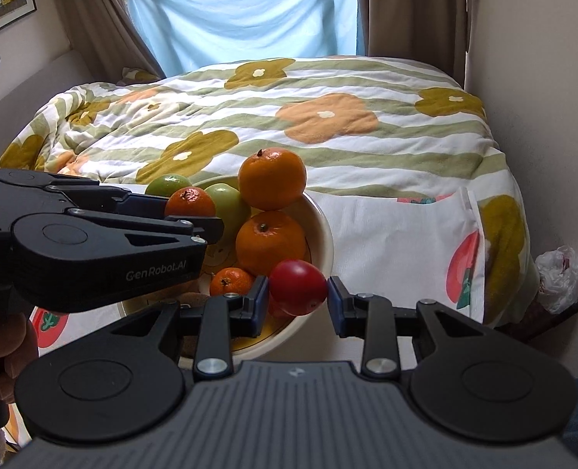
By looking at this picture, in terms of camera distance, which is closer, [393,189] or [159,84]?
[393,189]

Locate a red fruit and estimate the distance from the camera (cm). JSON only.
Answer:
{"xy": [298, 286], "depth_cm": 13.2}

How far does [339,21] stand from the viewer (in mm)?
1115

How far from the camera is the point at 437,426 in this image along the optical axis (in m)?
0.039

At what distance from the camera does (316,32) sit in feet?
3.877

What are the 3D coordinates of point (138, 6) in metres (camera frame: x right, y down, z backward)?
(-0.886, -1.293, -1.085)

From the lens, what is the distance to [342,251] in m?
0.258

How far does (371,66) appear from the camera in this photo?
896mm

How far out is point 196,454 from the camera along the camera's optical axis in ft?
0.115

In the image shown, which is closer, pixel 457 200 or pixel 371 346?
pixel 371 346

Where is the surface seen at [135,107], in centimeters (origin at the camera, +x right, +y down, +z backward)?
(-64.3, -51.6, -98.3)

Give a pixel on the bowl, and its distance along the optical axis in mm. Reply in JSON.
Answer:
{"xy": [324, 228], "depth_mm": 233}

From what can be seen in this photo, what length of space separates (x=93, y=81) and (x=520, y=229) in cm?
211.6

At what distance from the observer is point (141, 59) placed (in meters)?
1.317

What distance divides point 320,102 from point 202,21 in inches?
40.00

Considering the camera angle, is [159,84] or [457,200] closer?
[457,200]

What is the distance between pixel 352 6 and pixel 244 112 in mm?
879

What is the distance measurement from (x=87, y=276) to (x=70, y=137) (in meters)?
1.251

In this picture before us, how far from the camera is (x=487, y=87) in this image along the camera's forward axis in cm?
79.2
